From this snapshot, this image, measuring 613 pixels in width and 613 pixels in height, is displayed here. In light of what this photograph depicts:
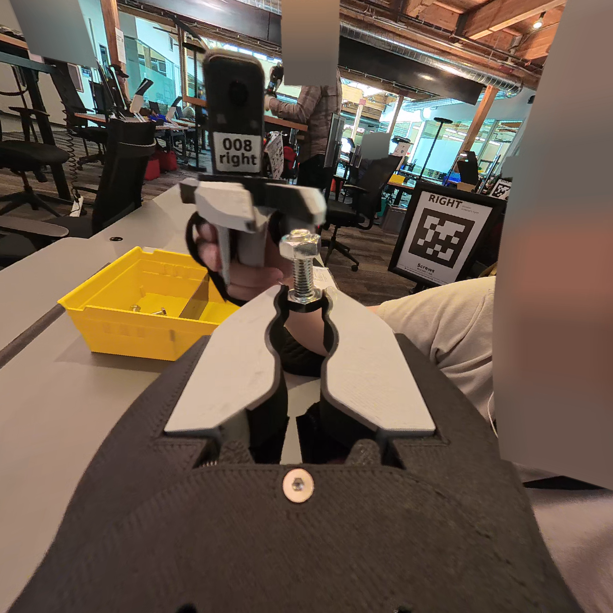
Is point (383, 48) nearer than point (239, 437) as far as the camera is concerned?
No

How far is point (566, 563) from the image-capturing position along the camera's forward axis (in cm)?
24.0

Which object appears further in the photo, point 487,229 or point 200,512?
point 487,229

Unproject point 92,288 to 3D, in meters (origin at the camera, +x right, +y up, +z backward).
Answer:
(-0.335, 0.029, -0.402)

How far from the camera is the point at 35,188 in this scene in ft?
8.876

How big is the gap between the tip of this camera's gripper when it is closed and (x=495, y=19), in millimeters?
6652

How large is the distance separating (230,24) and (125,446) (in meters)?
6.849

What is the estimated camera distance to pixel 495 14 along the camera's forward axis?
4.048 metres

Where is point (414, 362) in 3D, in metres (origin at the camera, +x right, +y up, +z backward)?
(0.035, -0.018, -0.082)

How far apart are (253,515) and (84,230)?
1659mm

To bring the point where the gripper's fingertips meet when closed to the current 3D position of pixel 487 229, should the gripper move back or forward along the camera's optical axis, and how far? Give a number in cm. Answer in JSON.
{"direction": "forward", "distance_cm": 58.0}

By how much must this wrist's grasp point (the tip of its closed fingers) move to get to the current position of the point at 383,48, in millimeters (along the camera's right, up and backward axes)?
(1396, 4648, -4491)

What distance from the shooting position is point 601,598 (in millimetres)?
219

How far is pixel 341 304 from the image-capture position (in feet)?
0.362

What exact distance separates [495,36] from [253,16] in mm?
4478

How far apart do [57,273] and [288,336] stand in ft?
1.721

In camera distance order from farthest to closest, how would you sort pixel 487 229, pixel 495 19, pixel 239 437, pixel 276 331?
pixel 495 19 > pixel 487 229 > pixel 276 331 > pixel 239 437

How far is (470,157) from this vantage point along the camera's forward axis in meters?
3.141

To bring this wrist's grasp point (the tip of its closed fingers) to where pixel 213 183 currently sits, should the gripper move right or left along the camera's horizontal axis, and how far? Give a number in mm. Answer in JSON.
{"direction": "left", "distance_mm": 61}

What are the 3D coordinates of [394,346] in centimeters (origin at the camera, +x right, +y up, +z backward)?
(3.0, -1.4, -8.9)

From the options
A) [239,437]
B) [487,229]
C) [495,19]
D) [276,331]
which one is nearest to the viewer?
[239,437]

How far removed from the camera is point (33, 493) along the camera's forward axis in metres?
0.260

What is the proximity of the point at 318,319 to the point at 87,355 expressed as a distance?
370 mm

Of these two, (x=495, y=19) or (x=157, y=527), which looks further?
(x=495, y=19)

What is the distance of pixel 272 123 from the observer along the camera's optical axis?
161.5 cm

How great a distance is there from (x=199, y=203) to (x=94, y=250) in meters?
0.737

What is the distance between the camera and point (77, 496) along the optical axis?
0.052 metres
